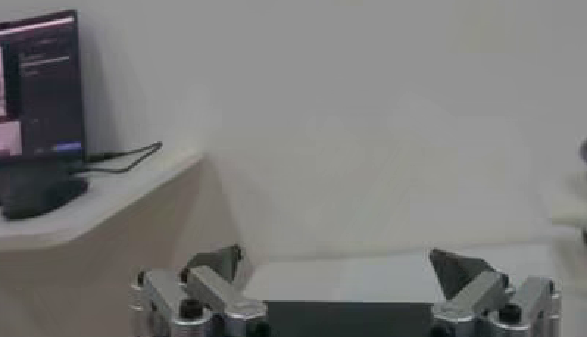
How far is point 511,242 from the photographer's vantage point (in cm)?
71.8

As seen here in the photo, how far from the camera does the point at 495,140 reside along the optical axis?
69.2cm

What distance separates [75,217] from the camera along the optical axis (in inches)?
21.24

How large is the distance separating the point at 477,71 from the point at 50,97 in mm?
677

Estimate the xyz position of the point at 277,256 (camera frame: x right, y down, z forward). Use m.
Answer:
(-0.026, 0.147, 0.830)

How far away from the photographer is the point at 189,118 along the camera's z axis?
81.0cm

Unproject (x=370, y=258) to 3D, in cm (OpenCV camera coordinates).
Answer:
(12.0, 13.9, 75.8)

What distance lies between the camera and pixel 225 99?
78.5cm

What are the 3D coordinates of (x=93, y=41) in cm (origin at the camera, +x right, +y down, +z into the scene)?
(-33.7, -21.4, 82.1)

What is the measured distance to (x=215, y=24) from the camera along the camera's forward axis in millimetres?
758

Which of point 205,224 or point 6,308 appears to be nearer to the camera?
point 205,224

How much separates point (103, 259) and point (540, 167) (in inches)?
30.21

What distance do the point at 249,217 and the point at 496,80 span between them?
44.6 cm

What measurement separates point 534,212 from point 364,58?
0.341m

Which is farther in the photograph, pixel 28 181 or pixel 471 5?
pixel 471 5

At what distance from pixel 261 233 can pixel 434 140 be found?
0.325 m

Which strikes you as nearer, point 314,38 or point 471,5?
point 471,5

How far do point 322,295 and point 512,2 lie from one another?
1.589ft

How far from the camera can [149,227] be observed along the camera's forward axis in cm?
88.1

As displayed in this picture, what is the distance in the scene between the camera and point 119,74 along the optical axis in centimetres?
82.3

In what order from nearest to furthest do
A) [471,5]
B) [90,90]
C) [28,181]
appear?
1. [28,181]
2. [471,5]
3. [90,90]

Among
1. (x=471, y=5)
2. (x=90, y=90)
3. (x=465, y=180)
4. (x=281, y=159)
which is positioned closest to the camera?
(x=471, y=5)

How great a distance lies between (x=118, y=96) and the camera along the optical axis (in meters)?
0.833
